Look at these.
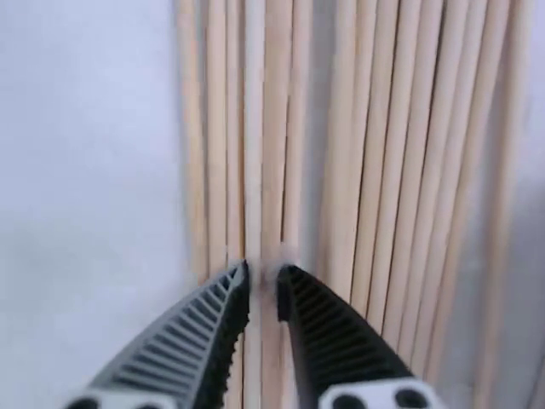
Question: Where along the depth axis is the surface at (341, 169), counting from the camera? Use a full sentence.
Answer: The surface at (341, 169) is at a depth of 12.4cm.

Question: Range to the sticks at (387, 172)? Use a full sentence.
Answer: The photo places the sticks at (387, 172) at a depth of 12.5cm.

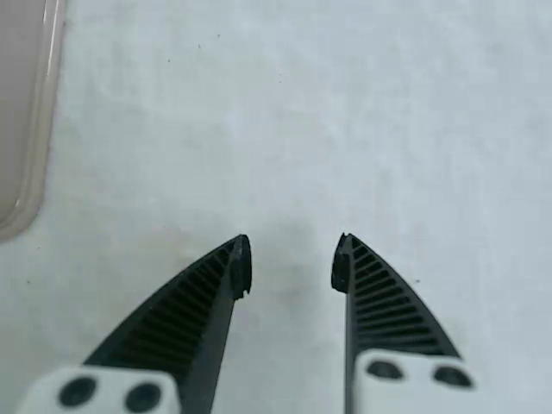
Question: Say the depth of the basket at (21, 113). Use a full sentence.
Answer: Seen from the camera, the basket at (21, 113) lies at a depth of 18.1cm.

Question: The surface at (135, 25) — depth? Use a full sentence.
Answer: The range from the camera to the surface at (135, 25) is 20.8cm.

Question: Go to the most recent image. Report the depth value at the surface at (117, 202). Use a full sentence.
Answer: The surface at (117, 202) has a depth from the camera of 20.4cm.

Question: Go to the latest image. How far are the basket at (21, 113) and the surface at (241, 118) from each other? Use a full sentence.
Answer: The segment joining the basket at (21, 113) and the surface at (241, 118) has a length of 10.4cm.

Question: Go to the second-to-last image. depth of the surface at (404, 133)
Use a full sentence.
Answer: In camera coordinates, the surface at (404, 133) has a depth of 12.2cm.

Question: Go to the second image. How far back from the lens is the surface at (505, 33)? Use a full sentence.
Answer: Seen from the camera, the surface at (505, 33) lies at a depth of 24.1cm.

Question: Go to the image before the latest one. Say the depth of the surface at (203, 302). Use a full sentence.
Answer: The surface at (203, 302) lies at roughly 10.6cm from the camera.

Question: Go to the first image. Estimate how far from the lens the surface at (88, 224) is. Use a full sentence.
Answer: The photo places the surface at (88, 224) at a depth of 13.3cm.

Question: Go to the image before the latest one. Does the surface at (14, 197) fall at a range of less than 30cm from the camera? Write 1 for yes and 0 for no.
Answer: 1

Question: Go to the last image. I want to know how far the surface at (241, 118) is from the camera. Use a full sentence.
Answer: The depth of the surface at (241, 118) is 21.5cm.

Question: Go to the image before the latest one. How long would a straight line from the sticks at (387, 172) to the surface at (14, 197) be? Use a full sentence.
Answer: The sticks at (387, 172) and the surface at (14, 197) are 12.6cm apart.

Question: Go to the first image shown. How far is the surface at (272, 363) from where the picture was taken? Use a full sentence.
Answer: The range from the camera to the surface at (272, 363) is 13.5cm.

